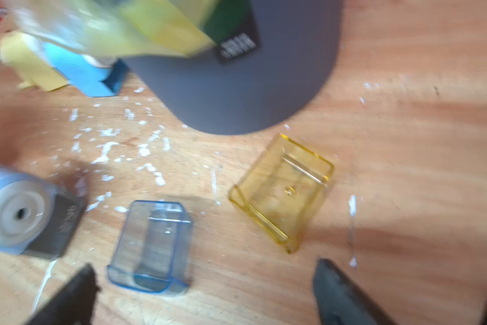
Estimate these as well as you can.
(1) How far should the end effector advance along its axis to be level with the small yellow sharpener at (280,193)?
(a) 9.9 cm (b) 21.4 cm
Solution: a
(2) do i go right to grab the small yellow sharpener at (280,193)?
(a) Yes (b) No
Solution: a
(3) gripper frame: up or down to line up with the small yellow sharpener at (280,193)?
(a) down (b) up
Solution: a
